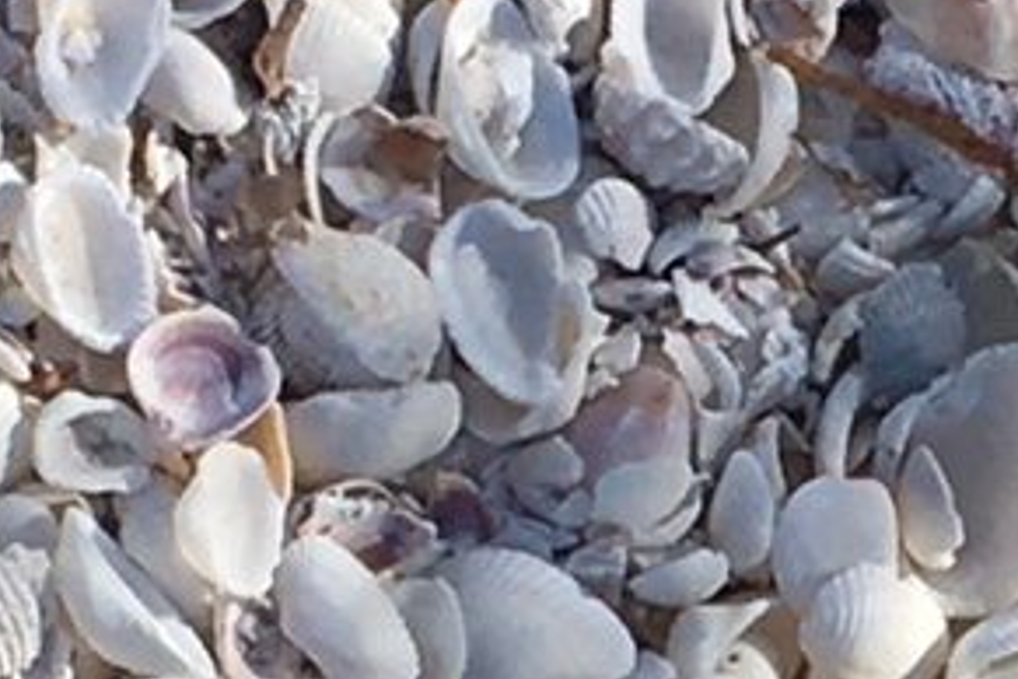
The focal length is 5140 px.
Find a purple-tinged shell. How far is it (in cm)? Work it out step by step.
Pixel: (201, 376)
Opposite edges: (131, 355), (278, 397)
Size in the image = √((278 - 131)² + (397 - 355)²) = 153 px
True size ≈ 1.8 cm
Distance = focal length · true size / size in the image = 5140 · 1.8 / 153 = 60.5 cm
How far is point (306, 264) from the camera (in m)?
0.61
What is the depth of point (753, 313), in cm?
63.0
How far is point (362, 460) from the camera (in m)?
0.61
